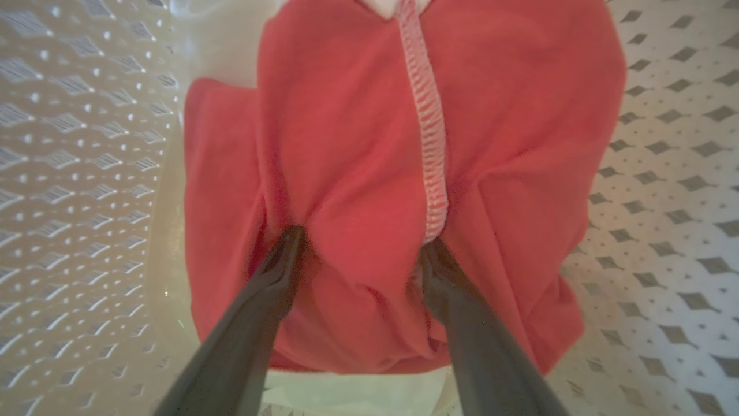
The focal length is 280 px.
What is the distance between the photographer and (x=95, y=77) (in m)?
0.084

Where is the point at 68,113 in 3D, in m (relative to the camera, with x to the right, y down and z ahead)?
(-0.090, -0.027, 0.082)

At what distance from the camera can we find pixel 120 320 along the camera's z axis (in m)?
0.128

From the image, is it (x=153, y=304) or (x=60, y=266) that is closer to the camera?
(x=60, y=266)

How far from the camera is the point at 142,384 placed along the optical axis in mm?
133

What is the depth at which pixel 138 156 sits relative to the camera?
11.1 centimetres

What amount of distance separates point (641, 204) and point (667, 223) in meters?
0.011

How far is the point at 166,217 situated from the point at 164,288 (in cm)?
3.8

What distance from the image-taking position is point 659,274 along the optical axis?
93 mm

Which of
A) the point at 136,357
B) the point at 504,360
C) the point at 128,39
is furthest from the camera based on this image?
the point at 136,357

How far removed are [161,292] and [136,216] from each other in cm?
4.4

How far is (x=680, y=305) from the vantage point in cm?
8.5

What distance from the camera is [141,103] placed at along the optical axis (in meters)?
0.102

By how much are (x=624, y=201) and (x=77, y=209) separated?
0.677 feet

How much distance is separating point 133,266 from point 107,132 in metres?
0.066

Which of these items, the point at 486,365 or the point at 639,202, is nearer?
the point at 486,365

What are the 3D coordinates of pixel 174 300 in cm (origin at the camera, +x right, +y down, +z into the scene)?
(-10.0, 5.2, 14.5)

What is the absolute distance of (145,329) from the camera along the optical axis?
0.138 meters

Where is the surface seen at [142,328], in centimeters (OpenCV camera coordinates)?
(-11.2, 6.3, 13.7)

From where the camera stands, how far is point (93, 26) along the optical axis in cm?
7.6

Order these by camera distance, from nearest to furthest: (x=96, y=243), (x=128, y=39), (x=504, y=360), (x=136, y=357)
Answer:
(x=504, y=360) → (x=128, y=39) → (x=96, y=243) → (x=136, y=357)

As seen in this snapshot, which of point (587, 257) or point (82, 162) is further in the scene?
point (587, 257)

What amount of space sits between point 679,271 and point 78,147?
20.2cm
